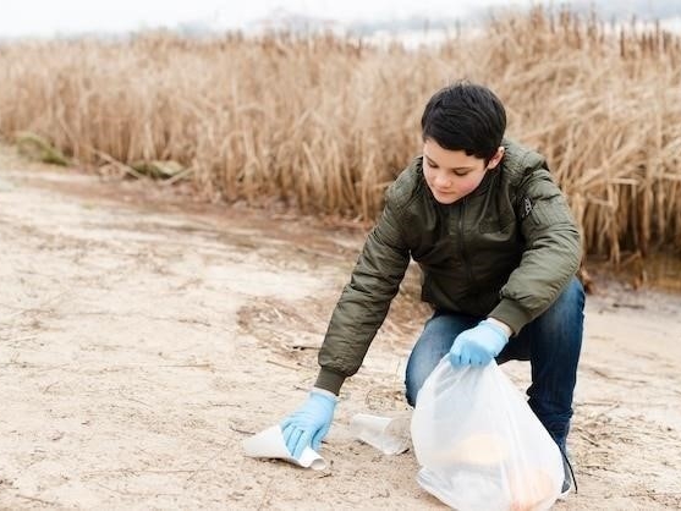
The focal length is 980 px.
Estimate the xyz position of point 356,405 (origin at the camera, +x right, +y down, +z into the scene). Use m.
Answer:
(0.05, 0.44, 2.86)

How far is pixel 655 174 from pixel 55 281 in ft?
10.4

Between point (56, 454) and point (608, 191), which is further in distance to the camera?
point (608, 191)

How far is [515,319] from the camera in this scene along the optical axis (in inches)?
81.7

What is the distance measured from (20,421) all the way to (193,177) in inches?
196

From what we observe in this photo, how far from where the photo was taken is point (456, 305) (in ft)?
7.98

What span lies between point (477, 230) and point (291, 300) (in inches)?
68.6

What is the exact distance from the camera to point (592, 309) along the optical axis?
15.7 feet

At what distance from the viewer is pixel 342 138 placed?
6.17 m

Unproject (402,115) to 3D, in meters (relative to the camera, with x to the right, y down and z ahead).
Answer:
(0.38, -0.86, 6.01)

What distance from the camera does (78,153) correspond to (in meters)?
8.39

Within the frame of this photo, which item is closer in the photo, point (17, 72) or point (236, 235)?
point (236, 235)

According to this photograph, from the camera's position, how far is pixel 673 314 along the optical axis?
4792mm

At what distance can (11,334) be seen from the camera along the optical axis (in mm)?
3064

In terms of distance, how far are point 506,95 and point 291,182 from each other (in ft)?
5.25

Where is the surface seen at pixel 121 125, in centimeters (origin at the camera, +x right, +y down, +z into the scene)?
(-180, -107, 800)

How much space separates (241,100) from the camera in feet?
23.7

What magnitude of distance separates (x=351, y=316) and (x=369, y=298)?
60mm

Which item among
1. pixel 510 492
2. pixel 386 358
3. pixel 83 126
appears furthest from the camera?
pixel 83 126

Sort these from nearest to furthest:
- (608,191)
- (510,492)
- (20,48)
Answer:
(510,492), (608,191), (20,48)

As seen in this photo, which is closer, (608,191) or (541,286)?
(541,286)

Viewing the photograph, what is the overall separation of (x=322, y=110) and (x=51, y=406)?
4.23 metres

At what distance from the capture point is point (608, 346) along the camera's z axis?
13.4ft
